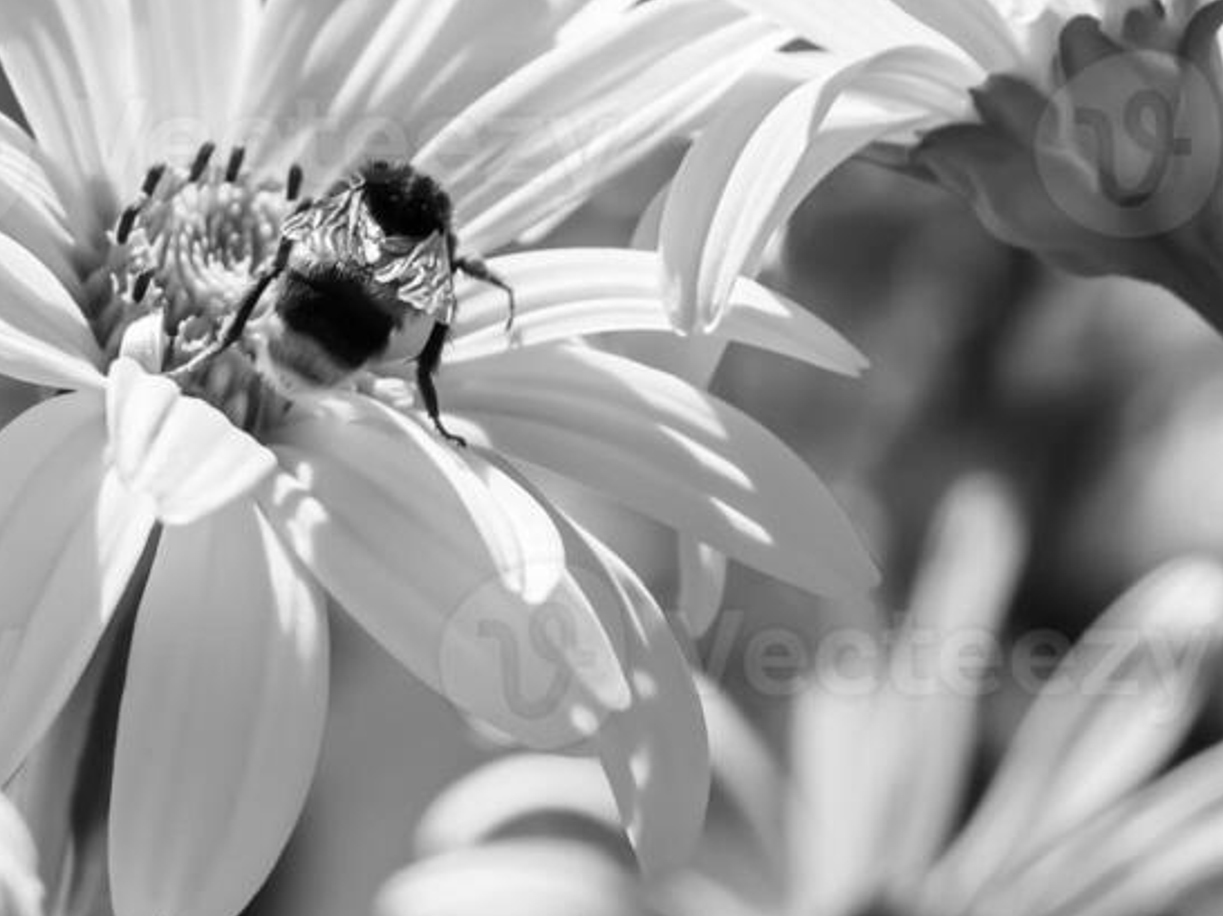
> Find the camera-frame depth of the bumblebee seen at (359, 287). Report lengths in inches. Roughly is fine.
10 in
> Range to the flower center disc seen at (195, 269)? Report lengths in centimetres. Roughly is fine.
26 cm
